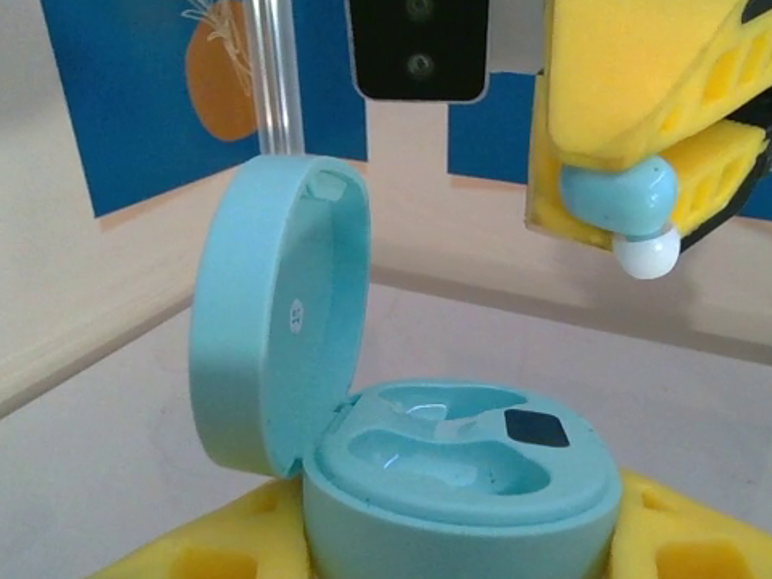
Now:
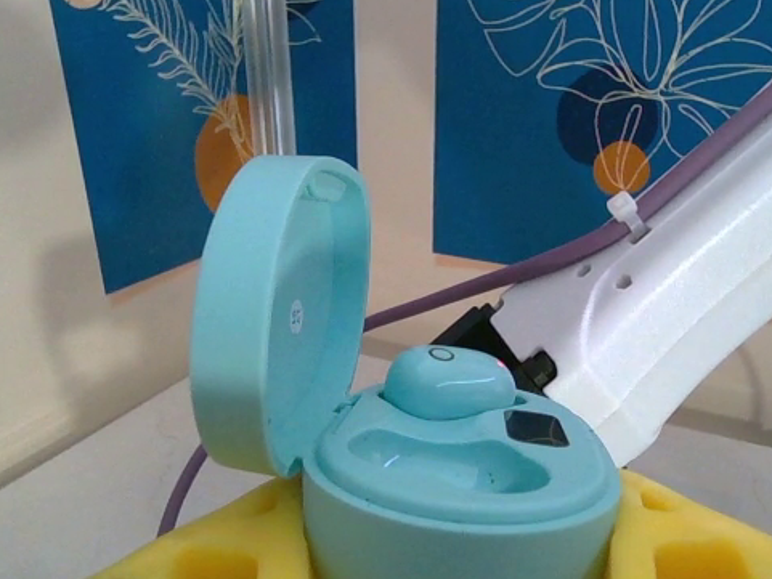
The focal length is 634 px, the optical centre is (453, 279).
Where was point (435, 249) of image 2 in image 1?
[450, 170]
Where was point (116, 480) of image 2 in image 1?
[116, 413]
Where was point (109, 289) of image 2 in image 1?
[99, 212]
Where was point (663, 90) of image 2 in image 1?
out of view
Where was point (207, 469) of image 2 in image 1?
hidden
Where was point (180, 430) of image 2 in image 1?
[183, 362]
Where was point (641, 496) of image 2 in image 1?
on the gripper
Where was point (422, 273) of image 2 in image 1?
[437, 194]
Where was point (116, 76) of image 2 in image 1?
out of view
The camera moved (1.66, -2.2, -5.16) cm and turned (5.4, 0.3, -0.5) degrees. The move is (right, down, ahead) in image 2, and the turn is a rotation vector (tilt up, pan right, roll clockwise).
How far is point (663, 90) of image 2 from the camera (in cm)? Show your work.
In image 1: out of view, so can't triangulate
Depth by eye ≈ 65.0 cm
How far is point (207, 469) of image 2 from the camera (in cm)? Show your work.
In image 1: hidden, so can't triangulate
Depth by eye ≈ 59.8 cm
